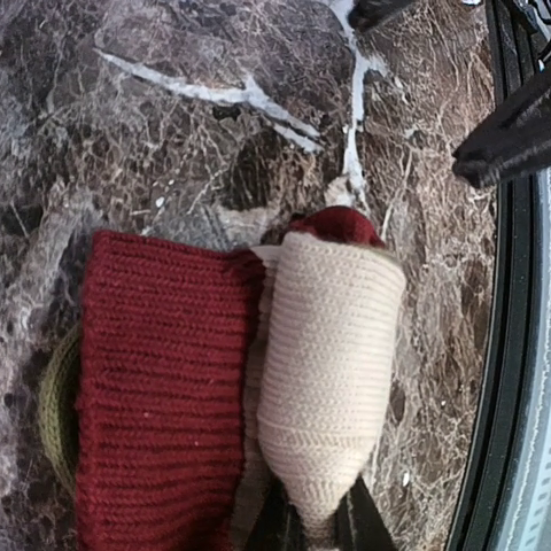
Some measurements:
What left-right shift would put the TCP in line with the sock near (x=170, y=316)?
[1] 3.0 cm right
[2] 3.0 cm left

[2]

